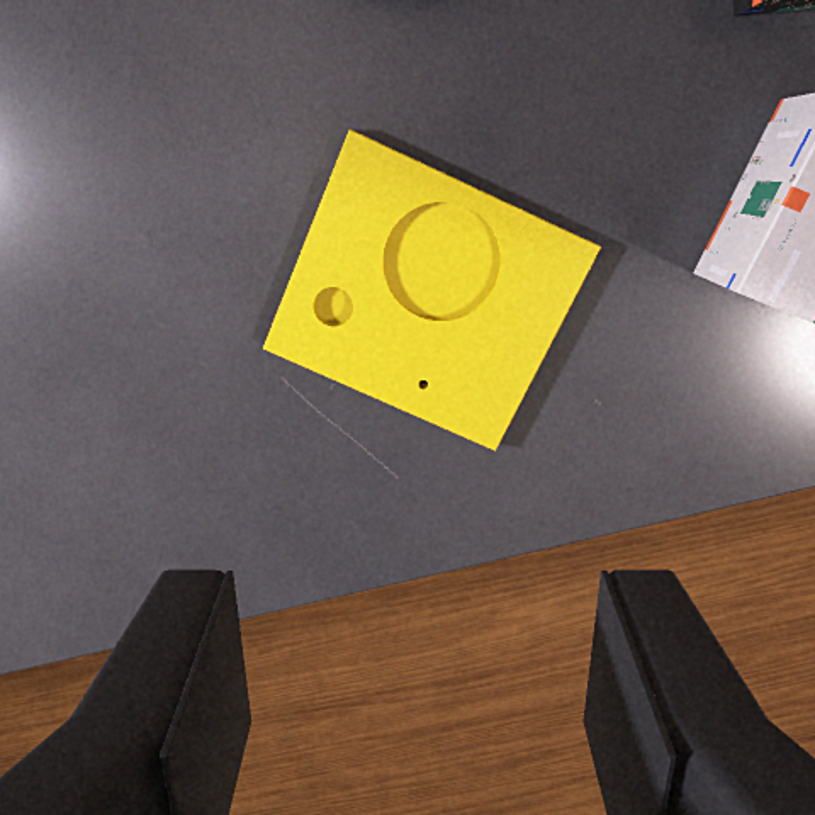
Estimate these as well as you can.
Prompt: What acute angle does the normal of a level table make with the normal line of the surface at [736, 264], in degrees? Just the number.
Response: 90

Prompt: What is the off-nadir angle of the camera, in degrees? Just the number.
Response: 18

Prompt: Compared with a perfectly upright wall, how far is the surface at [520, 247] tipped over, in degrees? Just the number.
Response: 90

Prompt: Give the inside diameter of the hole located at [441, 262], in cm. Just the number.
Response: 4.6

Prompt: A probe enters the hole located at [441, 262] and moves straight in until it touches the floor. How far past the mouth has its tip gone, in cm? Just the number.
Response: 0.5

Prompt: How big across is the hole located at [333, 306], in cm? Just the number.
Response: 1.6

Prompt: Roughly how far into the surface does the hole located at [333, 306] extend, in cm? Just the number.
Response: 0.6

